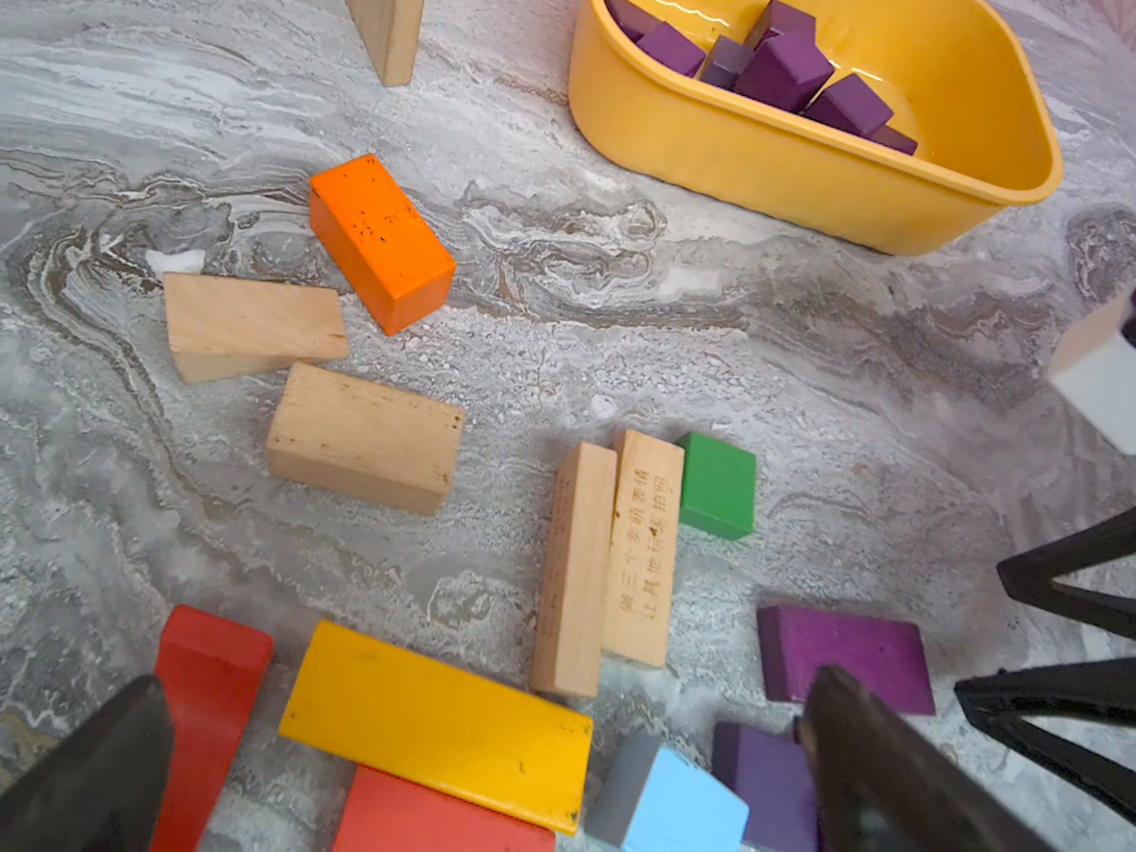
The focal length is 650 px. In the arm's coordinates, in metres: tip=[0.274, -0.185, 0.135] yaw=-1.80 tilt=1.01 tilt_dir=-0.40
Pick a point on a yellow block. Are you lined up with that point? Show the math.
Yellow block: pixel (432, 724)
Where the gripper would land if lowered straight down: (392, 713)
Error right in the picture ≈ 0.012 m
Error up in the picture ≈ -0.003 m
Picture right, in the arm's axes = (cos(yaw), sin(yaw)) = (cos(-1.80), sin(-1.80)) = (-0.227, -0.974)
Picture up, in the arm's axes = (-sin(yaw), cos(yaw)) = (0.974, -0.227)
Move = error right · picture right + error up · picture up = 0.012 · (-0.227, -0.974) + (-0.003) · (0.974, -0.227) = (-0.006, -0.011) m
New position = tip + move = (0.274, -0.185) + (-0.006, -0.011) = (0.268, -0.196) m
Length of the move = √((-0.006)² + (-0.011)²) = 0.013 m
Lined up (within 0.02 m)? 0.013 < 0.02, so yes
